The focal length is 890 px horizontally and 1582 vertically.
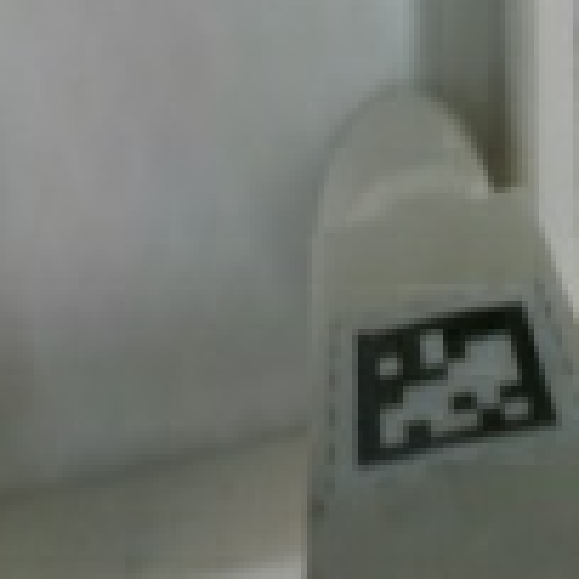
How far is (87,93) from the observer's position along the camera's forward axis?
0.158 m

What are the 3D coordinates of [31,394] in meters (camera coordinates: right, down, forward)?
(-0.046, 0.010, 0.169)

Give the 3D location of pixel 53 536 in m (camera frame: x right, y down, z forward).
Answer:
(-0.041, 0.024, 0.165)

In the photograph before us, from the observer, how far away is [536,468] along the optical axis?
81 millimetres

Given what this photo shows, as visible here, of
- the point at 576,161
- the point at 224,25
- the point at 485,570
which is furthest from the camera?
the point at 224,25

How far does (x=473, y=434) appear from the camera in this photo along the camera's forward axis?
0.285 ft

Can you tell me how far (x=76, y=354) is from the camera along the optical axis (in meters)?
0.168

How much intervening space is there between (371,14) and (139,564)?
0.065m

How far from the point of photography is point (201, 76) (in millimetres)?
157

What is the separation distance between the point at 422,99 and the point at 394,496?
3.00 inches

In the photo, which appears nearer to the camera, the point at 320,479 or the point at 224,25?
the point at 320,479

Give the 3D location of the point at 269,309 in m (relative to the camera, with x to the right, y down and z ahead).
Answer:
(-0.004, 0.002, 0.166)

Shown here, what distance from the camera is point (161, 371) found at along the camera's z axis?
0.168 m

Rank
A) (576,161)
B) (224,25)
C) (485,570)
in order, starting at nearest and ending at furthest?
(485,570)
(576,161)
(224,25)

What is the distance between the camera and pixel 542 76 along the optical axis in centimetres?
13.1

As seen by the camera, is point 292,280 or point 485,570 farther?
point 292,280

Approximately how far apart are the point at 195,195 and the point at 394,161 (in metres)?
0.039

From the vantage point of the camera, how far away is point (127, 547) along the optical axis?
0.159 meters

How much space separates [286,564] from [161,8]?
0.185ft

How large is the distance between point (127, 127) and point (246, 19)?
0.023 meters

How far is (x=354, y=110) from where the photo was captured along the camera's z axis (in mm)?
158

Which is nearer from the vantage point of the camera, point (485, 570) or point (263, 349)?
point (485, 570)
